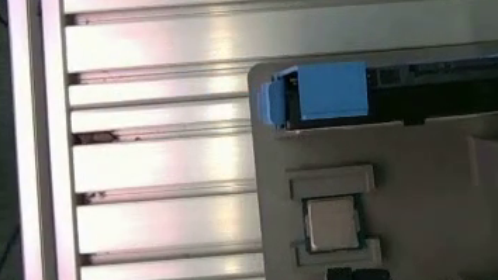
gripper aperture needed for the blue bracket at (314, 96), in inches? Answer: That'd be about 1.0 inches.
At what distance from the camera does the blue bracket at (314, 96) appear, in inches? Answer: 8.4 inches.
